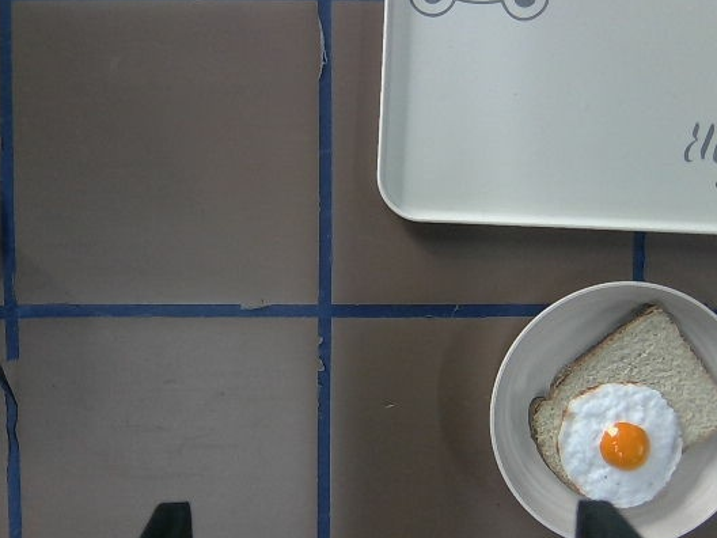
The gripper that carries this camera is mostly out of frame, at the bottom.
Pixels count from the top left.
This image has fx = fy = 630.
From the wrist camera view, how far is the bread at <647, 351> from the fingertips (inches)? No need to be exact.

15

